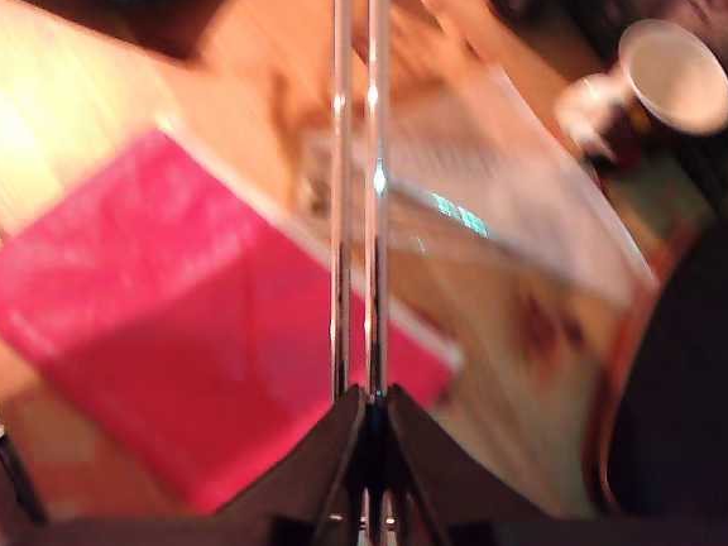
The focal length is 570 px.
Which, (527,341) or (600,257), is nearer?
(527,341)

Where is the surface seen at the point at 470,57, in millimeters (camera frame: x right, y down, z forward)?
(88, -177, 474)

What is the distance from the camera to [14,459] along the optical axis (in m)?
0.306

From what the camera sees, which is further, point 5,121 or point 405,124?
point 405,124

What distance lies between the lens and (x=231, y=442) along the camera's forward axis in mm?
331

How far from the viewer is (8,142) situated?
1.209 ft

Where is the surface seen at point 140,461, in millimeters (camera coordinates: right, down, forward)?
(-124, 105, 318)

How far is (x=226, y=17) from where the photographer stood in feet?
1.434

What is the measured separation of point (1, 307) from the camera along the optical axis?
330mm

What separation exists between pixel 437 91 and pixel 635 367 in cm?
25.0

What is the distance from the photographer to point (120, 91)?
15.65 inches

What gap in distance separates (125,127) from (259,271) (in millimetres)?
135

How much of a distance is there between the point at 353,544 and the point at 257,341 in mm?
257

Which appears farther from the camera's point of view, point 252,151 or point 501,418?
point 252,151

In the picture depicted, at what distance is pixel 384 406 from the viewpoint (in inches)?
4.70

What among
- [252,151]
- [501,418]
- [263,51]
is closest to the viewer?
[501,418]

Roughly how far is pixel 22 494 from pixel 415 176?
0.312 metres

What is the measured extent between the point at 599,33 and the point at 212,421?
443 mm

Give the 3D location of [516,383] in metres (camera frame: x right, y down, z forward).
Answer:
(0.102, 0.074, 0.382)

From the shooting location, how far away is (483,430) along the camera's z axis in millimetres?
366

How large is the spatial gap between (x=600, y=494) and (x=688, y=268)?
16.7cm

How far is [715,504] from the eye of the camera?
1.090ft

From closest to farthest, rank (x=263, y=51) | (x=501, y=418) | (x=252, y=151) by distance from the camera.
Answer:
(x=501, y=418) < (x=252, y=151) < (x=263, y=51)
